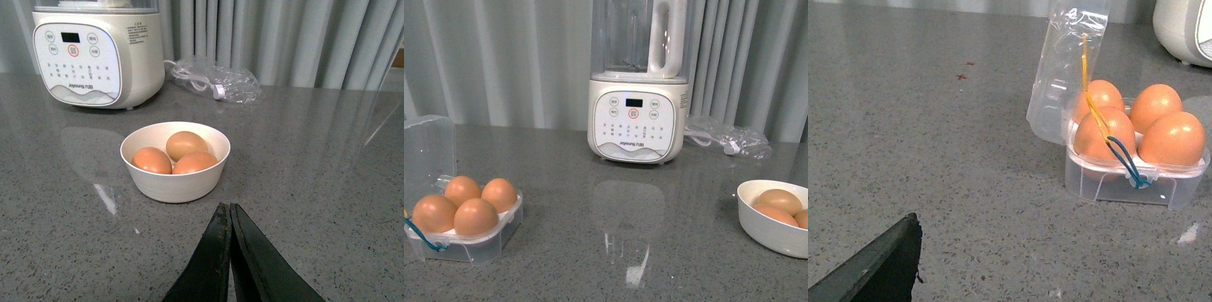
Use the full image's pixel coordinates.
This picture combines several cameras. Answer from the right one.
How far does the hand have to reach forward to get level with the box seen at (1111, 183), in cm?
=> 12.5 centimetres
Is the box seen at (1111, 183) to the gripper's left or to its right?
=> right
